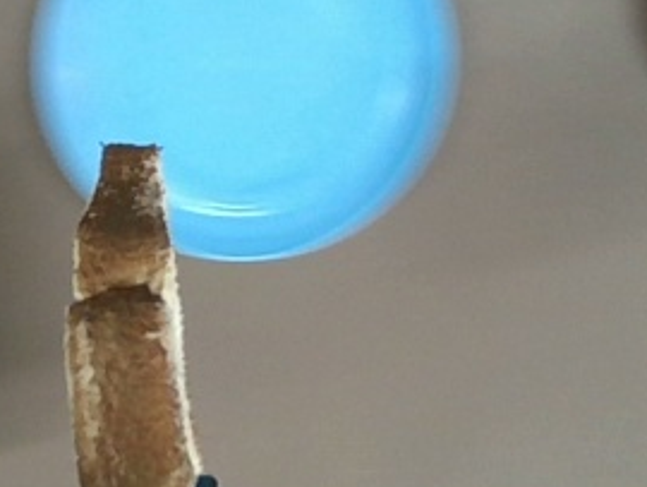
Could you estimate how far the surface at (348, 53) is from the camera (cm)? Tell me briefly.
The surface at (348, 53) is at a depth of 47.2 centimetres.
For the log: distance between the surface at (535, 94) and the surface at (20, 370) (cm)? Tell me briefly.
The distance of the surface at (535, 94) from the surface at (20, 370) is about 32.0 centimetres.
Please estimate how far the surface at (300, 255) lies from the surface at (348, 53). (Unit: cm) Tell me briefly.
The surface at (348, 53) lies at a distance from the surface at (300, 255) of about 11.5 centimetres.
